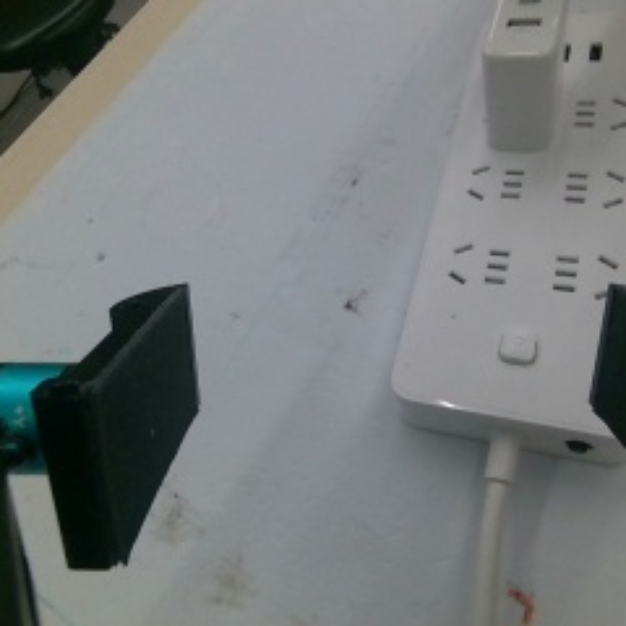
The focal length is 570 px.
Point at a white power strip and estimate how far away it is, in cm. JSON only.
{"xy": [546, 215], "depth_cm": 22.7}
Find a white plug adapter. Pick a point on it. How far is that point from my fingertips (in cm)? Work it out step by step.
Where the fingertips would meet: pixel (395, 323), depth ≈ 11.2 cm
White plug adapter: pixel (522, 48), depth ≈ 20.8 cm
Ahead = object depth − fingertip depth = 20.8 − 11.2 = 9.6 cm
Right of the fingertips ≈ 5.6 cm
Down from the fingertips ≈ -10.0 cm
Straight-line distance = √(ahead² + right² + down²) = √(9.6² + 5.6² + (-10.0)²) = 15.0 cm
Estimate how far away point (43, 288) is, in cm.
32.0
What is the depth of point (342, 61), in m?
0.354
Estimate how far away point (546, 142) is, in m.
0.241
